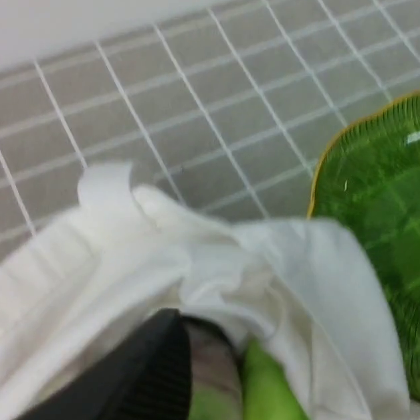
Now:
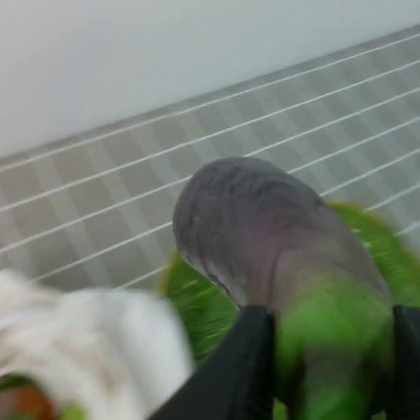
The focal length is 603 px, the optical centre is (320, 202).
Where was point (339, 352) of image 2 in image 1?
moved
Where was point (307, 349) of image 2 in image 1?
moved
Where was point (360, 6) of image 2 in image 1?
out of view
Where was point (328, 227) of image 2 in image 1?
moved
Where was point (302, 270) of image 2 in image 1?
moved
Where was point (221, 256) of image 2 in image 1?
moved
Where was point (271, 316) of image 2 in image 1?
on the gripper
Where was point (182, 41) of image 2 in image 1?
out of view
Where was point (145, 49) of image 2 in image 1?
out of view
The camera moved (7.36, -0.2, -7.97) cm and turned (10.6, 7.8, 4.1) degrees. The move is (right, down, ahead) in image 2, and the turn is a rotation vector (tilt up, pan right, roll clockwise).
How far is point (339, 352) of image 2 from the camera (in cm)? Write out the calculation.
Same point in image 1: it moved, so can't triangulate
Depth by eye ≈ 9.7 cm
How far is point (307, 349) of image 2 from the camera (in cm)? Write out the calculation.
Same point in image 1: it moved, so can't triangulate
Depth by eye ≈ 9.8 cm
